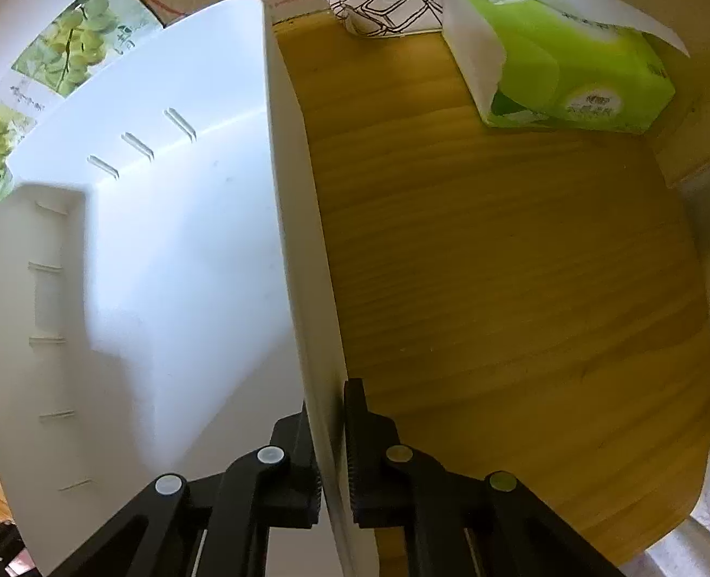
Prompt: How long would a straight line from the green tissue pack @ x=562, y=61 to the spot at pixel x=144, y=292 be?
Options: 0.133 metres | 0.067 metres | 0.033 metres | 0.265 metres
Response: 0.265 metres

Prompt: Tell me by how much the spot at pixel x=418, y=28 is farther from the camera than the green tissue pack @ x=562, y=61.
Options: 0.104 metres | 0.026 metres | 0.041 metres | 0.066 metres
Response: 0.066 metres

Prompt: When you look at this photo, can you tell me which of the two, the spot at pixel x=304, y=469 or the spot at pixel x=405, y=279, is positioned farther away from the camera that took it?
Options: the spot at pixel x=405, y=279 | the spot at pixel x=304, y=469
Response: the spot at pixel x=405, y=279

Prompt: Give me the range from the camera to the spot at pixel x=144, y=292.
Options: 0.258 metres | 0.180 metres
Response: 0.180 metres

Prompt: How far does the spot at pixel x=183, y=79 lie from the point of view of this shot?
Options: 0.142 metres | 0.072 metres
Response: 0.142 metres

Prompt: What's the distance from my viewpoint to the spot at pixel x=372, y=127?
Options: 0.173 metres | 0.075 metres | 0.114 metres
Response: 0.173 metres

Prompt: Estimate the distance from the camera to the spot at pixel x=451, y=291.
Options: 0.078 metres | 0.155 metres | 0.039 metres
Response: 0.155 metres

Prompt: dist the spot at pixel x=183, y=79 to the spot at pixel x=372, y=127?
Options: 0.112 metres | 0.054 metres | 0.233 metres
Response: 0.112 metres

